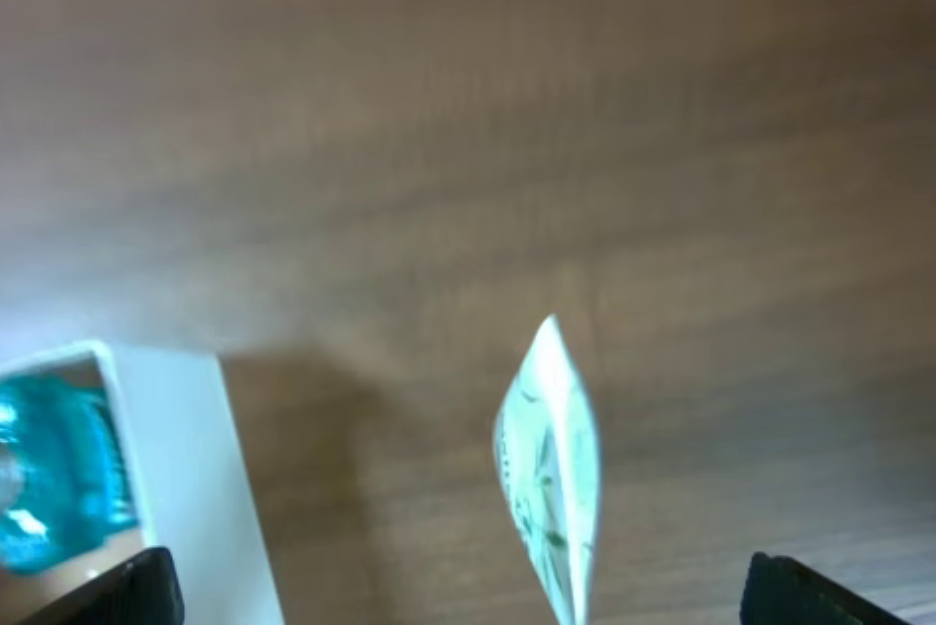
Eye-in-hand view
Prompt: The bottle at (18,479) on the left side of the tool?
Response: Yes.

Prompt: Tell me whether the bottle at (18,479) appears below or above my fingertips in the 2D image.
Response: The bottle at (18,479) appears above the fingertips in the 2D image.

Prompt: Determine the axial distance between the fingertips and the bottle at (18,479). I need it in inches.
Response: The bottle at (18,479): 4 inches.

